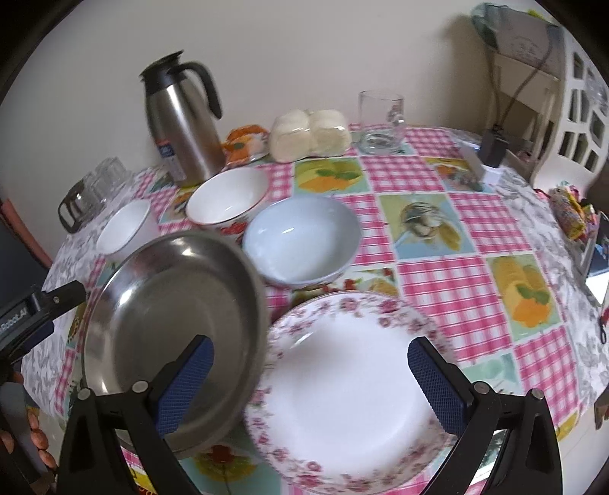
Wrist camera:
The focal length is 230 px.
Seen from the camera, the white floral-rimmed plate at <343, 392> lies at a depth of 17.8cm.
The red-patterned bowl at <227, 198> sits 31.3cm from the camera.
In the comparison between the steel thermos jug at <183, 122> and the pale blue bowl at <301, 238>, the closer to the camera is the pale blue bowl.
